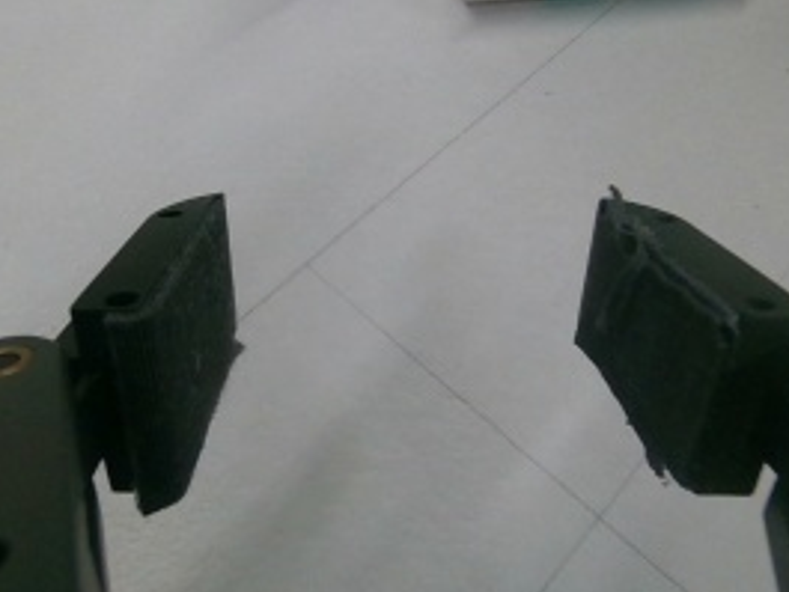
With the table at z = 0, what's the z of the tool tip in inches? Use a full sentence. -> The tool tip's height over the table is 2.1 inches.
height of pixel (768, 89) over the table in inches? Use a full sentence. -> Measured up from the table, pixel (768, 89) is at 0.0 inches.
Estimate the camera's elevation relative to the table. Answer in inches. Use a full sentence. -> The camera is 5.8 inches above the table.
